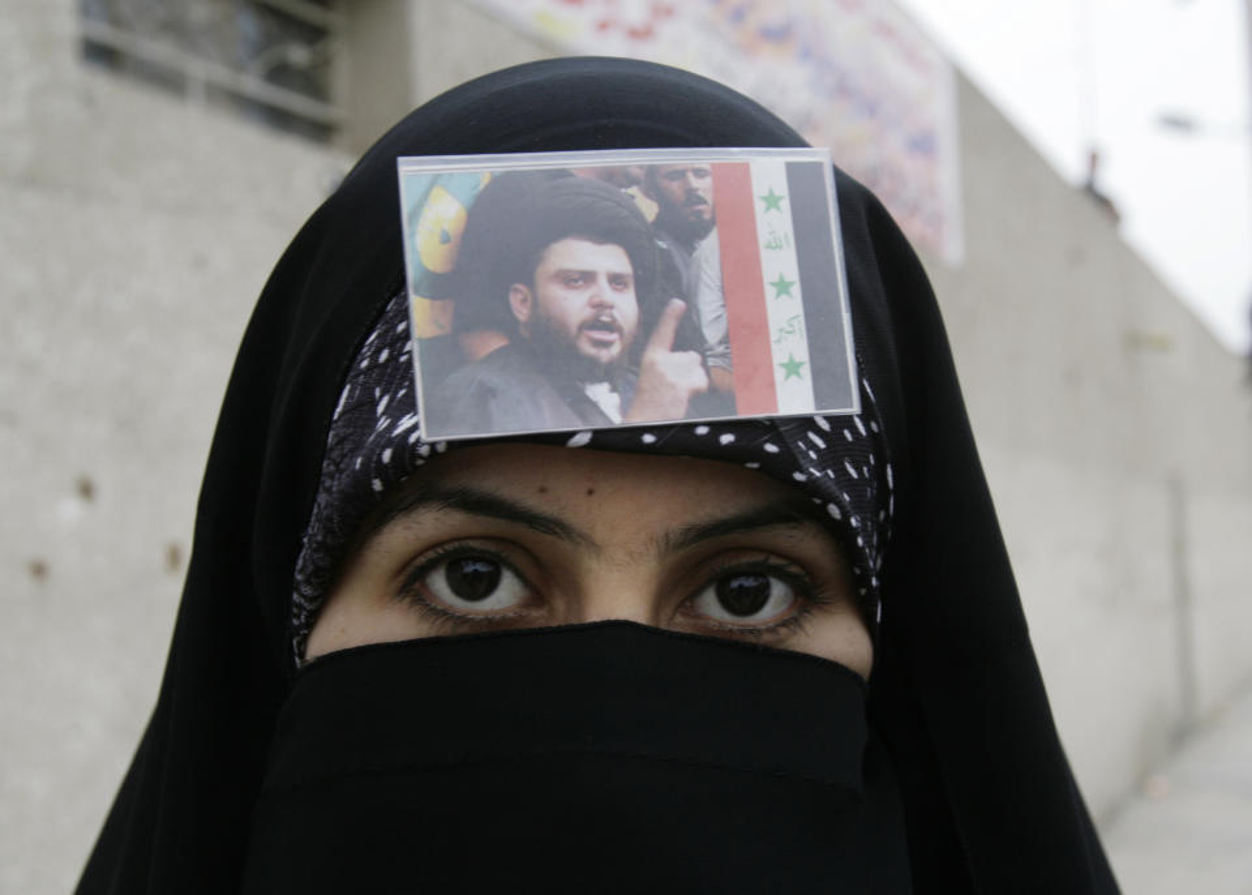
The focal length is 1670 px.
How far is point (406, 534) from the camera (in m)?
0.382
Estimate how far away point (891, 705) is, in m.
0.452
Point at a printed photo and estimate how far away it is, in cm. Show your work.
Location: (622, 290)
Opposite edges: (411, 290), (845, 286)
Size in the image = √((845 − 411)² + (290 − 286)²) = 434 px
Actual size ≈ 9.7 cm
Depth = focal length × actual size / size in the image = 1670 × 9.7 / 434 = 37.3 cm
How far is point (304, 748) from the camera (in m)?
0.386
